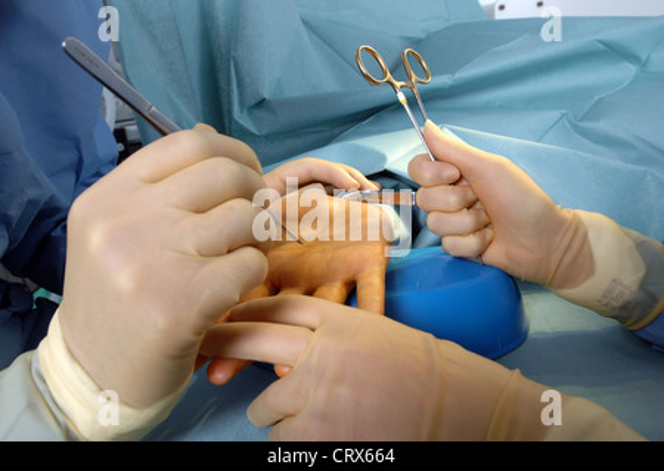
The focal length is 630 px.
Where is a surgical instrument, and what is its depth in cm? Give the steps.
Location: (133, 96)
Opposite edges: (65, 40), (301, 241)
Span in the image = √((301 - 65)² + (241 - 40)²) = 310 px
Real span ≈ 14.5 cm
Distance = focal length × real span / span in the image = 630 × 14.5 / 310 = 29.5 cm
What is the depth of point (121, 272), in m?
0.28
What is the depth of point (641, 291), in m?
0.41
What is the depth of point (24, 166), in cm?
44.6
